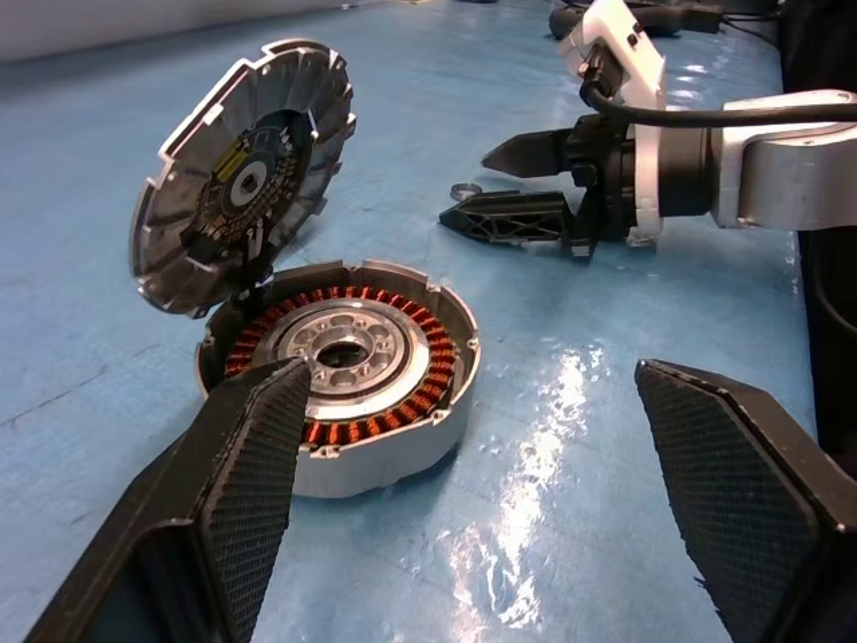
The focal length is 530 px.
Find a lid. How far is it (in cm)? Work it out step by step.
Pixel: (251, 161)
Opposite edges: (144, 295), (340, 58)
Span in pixels = sqrt((340 - 144)^2 + (295 - 58)^2) = 308 px
Physical span ≈ 8.7 cm
Distance = focal length * physical span / span in pixels = 530 * 8.7 / 308 = 15.0 cm
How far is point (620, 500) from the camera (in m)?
0.168
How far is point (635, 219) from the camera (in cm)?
25.4
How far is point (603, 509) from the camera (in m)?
0.165
